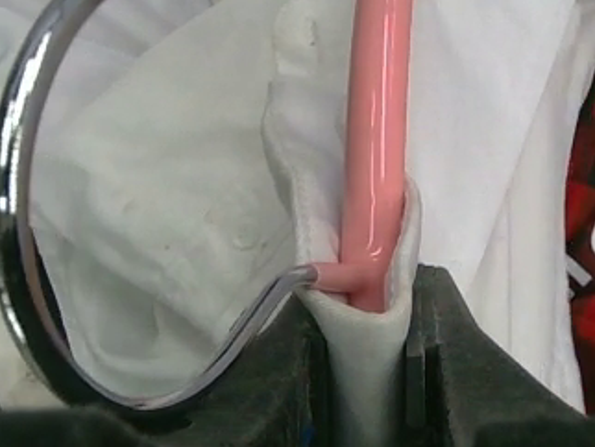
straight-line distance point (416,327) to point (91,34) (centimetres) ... 33
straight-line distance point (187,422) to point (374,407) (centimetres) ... 4
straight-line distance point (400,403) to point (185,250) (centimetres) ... 21
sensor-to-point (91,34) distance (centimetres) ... 39
